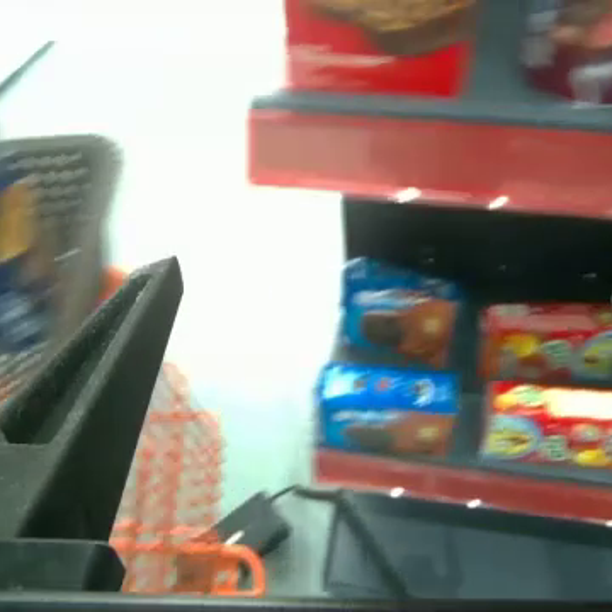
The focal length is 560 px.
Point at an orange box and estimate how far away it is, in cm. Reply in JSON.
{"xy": [551, 424], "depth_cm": 53.9}
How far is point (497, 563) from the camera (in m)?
0.89
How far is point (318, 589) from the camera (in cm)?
91.1
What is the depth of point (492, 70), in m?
0.30
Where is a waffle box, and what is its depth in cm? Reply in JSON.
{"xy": [366, 45], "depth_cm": 27.6}
